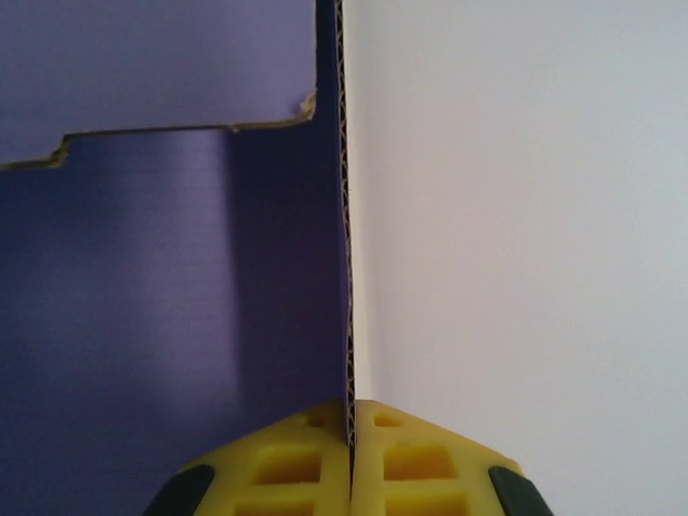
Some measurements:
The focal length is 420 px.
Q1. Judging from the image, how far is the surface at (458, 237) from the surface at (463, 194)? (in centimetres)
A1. 5.2cm.

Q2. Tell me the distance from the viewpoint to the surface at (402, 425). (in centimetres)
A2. 7.8cm.

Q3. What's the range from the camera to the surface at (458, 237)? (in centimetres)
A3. 51.0cm.

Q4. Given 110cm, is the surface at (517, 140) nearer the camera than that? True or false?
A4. True.

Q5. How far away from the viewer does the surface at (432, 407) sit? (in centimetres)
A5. 56.2cm.

